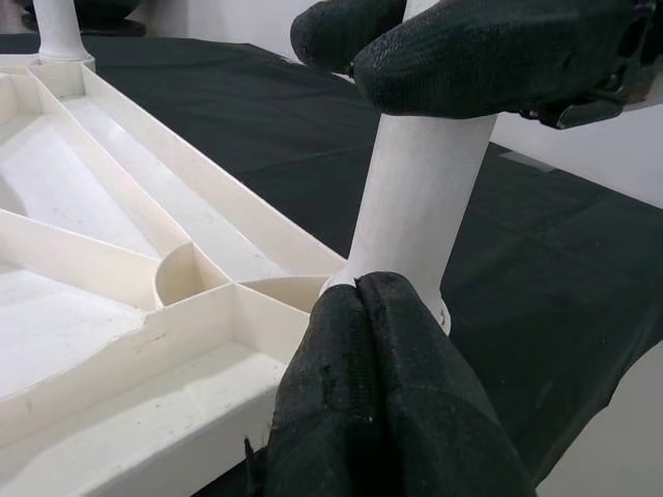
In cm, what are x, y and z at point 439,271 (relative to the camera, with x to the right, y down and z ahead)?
(4.1, 0.9, 16.2)

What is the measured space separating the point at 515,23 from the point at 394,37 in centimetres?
2.7

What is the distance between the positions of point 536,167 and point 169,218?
482mm

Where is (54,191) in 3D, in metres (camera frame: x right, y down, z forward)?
(-0.185, -0.039, 0.276)

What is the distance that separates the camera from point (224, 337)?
6.81 inches

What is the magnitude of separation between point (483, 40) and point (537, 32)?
0.045 ft

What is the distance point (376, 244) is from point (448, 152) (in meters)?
0.041

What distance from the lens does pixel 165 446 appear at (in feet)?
0.430

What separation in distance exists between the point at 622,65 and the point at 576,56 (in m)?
0.022

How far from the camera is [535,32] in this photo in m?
0.092

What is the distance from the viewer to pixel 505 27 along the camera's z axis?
0.295 feet

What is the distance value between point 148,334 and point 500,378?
173 millimetres

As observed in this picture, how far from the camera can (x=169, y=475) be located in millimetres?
134

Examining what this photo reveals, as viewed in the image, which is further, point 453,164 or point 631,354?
point 631,354

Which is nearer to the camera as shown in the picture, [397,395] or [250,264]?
[397,395]

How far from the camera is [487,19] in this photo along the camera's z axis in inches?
3.50

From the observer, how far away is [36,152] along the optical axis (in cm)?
31.5

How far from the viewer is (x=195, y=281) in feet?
0.644

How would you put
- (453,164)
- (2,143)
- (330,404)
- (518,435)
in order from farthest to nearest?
(2,143)
(518,435)
(453,164)
(330,404)

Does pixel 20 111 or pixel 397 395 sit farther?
pixel 20 111

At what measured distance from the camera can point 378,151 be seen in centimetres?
14.3

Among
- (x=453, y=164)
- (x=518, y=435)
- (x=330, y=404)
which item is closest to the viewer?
(x=330, y=404)

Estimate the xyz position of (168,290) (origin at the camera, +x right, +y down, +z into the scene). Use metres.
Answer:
(-0.073, 0.018, 0.185)
